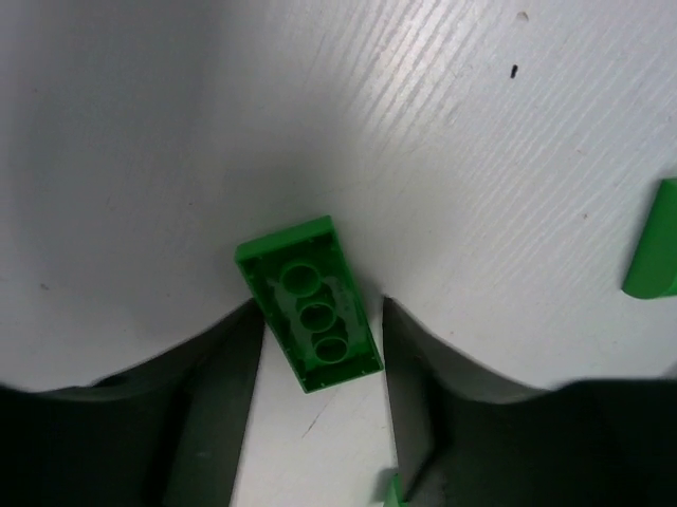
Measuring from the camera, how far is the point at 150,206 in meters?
0.126

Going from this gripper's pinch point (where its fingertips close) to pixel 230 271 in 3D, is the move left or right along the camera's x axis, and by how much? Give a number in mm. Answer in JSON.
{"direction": "left", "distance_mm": 31}

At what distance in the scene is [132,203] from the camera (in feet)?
0.410

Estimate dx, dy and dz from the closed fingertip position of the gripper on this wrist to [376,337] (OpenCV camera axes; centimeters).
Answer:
(2.1, 1.4, 1.4)

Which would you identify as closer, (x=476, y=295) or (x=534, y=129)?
(x=534, y=129)

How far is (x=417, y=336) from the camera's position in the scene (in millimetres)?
105

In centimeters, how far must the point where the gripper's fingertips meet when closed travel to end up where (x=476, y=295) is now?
6.0

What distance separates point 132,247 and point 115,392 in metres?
0.079

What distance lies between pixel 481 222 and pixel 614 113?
5.1cm

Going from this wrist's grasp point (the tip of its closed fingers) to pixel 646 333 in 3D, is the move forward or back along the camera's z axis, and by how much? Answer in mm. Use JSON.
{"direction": "forward", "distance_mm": 30}

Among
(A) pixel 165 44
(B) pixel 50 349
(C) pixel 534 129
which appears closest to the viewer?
(A) pixel 165 44

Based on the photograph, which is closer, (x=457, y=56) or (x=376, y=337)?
(x=457, y=56)

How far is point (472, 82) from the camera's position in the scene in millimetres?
118

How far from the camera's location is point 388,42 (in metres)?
0.110

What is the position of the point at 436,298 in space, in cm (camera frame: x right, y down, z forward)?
(3.7, 1.5, 15.7)

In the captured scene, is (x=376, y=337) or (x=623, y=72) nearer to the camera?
(x=623, y=72)

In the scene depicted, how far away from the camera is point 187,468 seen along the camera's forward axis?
7.5 centimetres

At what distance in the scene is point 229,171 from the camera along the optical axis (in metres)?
0.123

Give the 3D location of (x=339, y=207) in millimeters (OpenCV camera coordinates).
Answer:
(0, -17, 133)

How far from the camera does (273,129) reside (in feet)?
0.389

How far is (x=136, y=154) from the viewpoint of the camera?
118 millimetres

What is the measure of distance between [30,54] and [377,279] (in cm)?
11.8

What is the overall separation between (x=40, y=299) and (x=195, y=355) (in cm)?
8.4

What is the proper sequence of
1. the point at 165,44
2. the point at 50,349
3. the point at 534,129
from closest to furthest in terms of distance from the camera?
the point at 165,44
the point at 534,129
the point at 50,349

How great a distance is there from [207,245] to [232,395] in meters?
0.052

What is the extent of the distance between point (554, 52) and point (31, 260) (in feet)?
0.560

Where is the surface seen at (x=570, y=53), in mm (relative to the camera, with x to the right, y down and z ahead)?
(66, -59, 117)
